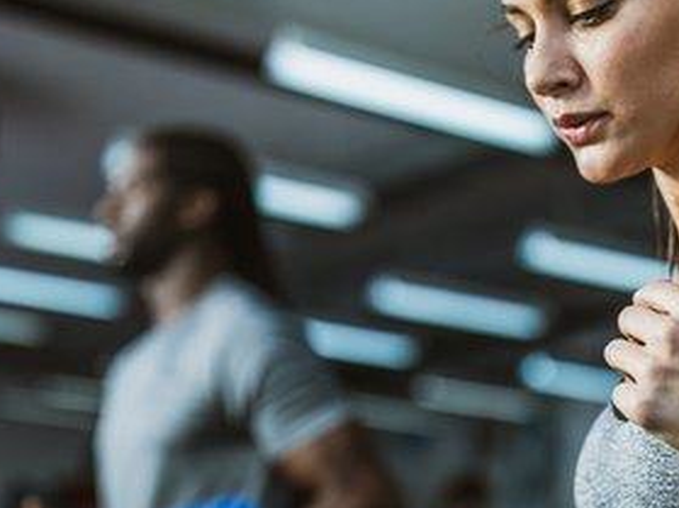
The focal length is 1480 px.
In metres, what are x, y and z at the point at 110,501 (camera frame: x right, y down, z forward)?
(-0.31, 0.33, 1.98)

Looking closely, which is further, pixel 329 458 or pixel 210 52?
pixel 210 52

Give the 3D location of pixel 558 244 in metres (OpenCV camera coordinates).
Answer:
(1.11, -0.05, 7.46)

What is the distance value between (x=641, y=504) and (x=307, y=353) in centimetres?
131

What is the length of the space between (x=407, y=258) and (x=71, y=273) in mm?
2478

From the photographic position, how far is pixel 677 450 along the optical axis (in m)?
0.69

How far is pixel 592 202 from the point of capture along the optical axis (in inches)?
328

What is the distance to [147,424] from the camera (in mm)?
1972

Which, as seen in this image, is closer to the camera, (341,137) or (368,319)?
(341,137)

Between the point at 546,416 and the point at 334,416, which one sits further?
the point at 546,416

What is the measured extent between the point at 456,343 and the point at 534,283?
1.96 metres

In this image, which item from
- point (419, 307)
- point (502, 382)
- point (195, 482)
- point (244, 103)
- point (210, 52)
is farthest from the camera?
point (502, 382)

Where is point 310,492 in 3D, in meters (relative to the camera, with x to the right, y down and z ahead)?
(-0.04, 0.32, 2.00)

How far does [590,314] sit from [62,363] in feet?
20.7

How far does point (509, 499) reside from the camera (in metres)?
13.9

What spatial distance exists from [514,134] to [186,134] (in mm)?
3590

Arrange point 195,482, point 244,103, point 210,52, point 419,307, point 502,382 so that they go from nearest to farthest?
point 195,482 → point 210,52 → point 244,103 → point 419,307 → point 502,382

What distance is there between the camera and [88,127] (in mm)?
8479

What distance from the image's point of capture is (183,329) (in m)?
2.08

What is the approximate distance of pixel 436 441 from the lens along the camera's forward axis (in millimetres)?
16366

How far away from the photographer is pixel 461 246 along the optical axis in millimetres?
10252

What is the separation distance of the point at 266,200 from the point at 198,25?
6.78 ft

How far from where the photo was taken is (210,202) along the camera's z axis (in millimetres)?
2240
